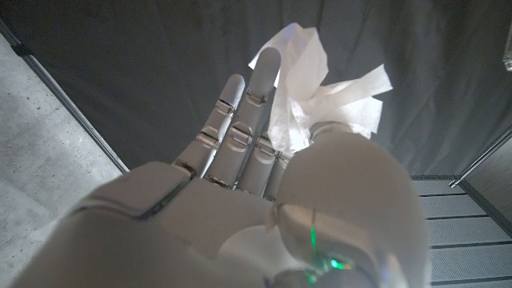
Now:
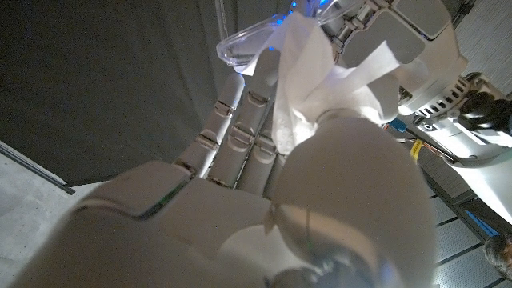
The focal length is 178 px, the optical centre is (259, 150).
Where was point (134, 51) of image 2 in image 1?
[217, 71]
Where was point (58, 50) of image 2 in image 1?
[159, 67]
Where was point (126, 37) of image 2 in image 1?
[214, 59]
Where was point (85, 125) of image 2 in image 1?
[162, 131]
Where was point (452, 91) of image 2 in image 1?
out of view
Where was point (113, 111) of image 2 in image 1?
[187, 122]
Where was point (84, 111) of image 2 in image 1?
[165, 120]
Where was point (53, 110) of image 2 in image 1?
[143, 117]
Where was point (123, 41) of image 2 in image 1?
[210, 62]
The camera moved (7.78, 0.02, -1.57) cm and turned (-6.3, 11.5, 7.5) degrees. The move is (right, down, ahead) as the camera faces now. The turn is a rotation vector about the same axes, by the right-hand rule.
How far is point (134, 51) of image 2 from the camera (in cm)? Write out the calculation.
Same point in image 1: (217, 71)
Lens distortion: small, but non-square pixels can throw off triangulation
Depth ≈ 46.0 cm
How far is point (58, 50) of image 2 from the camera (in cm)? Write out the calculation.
Same point in image 1: (159, 67)
Lens distortion: small, but non-square pixels can throw off triangulation
Depth ≈ 42.1 cm
